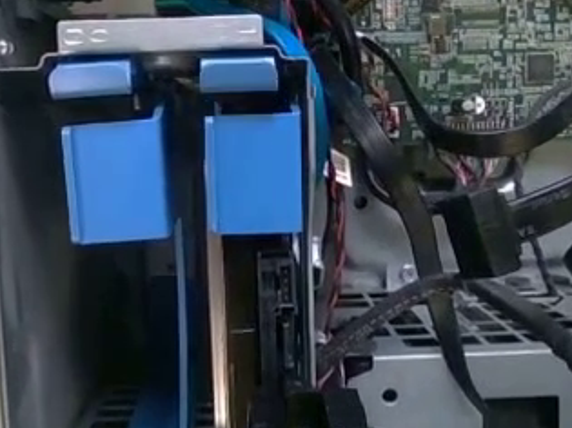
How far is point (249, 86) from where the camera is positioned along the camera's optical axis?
0.151 meters

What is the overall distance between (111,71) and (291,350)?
0.075 m

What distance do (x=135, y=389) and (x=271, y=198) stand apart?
0.419 feet

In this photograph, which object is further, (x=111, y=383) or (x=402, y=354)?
(x=111, y=383)

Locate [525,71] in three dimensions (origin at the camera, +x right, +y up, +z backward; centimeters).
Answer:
(9.6, 5.8, -29.3)

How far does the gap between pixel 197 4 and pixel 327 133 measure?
2.22 inches

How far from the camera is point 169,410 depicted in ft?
0.759

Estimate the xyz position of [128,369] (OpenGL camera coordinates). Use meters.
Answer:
(-0.060, -0.058, -0.269)

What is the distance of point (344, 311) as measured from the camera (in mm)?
280

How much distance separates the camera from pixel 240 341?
164mm

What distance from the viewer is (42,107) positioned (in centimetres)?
16.6

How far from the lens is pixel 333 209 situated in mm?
239

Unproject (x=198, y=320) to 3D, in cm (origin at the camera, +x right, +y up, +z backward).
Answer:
(-2.3, -2.8, -18.9)

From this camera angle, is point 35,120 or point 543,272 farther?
point 543,272

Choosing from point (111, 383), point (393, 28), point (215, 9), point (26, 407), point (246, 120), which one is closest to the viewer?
point (246, 120)

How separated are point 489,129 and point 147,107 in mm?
171

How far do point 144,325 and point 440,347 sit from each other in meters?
0.123

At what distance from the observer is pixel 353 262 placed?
1.010 feet

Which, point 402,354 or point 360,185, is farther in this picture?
point 360,185

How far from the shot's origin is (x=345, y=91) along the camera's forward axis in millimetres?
194

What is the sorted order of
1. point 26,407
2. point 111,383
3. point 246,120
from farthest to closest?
1. point 111,383
2. point 26,407
3. point 246,120

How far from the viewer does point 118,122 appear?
6.00 inches

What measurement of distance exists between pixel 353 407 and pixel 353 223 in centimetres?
16.4
